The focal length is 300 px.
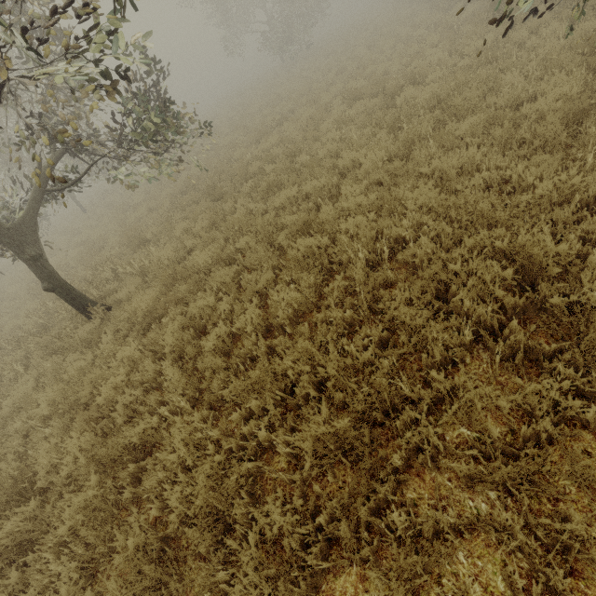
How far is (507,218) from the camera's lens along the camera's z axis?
12.0 ft

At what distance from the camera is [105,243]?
12.8 meters

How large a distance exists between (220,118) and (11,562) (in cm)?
2646

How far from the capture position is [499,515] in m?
2.29

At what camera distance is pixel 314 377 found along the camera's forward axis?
3.49 metres

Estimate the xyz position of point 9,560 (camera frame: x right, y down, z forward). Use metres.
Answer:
(-3.68, 3.34, 3.80)

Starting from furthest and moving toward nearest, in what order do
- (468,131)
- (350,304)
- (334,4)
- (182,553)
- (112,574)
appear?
(334,4)
(468,131)
(350,304)
(182,553)
(112,574)

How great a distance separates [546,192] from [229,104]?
3180cm

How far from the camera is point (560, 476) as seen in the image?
216cm

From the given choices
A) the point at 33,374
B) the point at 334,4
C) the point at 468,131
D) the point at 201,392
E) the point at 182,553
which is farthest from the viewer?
the point at 334,4

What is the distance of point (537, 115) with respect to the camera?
190 inches

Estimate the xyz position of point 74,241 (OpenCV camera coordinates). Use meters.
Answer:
(-11.06, -2.79, 14.78)

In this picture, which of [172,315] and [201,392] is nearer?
[201,392]

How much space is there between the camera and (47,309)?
9.44m

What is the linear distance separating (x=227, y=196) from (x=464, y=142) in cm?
632

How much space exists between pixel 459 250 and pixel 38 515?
639 centimetres

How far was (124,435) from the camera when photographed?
167 inches

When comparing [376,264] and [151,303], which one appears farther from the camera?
[151,303]

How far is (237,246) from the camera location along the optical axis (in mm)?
6602

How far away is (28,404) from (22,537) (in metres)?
2.73

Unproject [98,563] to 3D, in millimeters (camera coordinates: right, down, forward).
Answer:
(-2239, 2980, 3340)

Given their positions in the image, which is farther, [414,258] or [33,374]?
[33,374]
